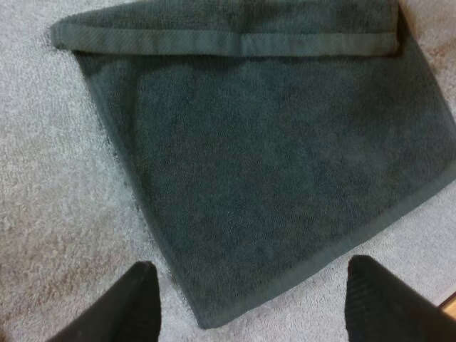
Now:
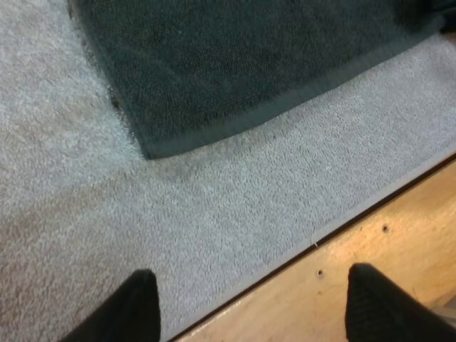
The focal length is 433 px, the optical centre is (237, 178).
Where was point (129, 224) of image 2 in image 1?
out of view
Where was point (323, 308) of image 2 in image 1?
out of view
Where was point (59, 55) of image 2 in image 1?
[131, 246]
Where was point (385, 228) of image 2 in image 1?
out of view
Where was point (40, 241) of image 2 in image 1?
out of view
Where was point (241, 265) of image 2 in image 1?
out of view
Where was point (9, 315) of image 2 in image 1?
out of view
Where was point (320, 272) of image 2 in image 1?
out of view
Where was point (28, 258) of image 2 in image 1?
out of view
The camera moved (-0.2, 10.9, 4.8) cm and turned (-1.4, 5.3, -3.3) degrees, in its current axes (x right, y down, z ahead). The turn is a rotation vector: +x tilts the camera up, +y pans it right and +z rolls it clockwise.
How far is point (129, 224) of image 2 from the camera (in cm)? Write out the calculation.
In image 1: out of view, so can't triangulate
Depth by eye ≈ 26.8 cm
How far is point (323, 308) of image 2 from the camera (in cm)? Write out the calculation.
In image 1: out of view, so can't triangulate
Depth by eye ≈ 31.6 cm
